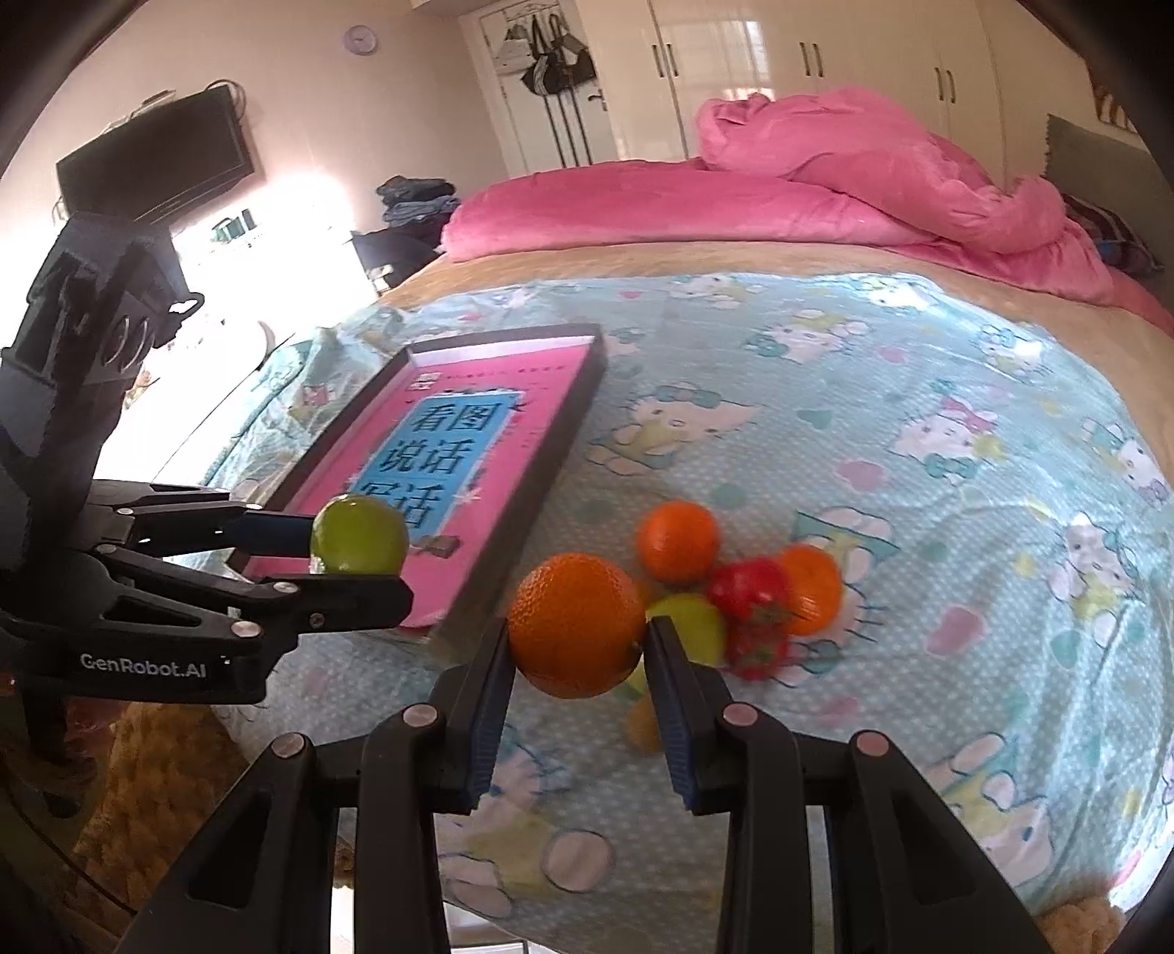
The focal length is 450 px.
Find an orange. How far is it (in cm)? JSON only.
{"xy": [577, 614], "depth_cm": 10.5}
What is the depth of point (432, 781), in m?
0.06
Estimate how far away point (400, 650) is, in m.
0.23
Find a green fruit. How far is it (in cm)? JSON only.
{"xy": [360, 534], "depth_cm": 14.6}
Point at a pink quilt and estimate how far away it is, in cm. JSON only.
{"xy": [841, 166], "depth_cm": 48.9}
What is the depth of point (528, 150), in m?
2.50
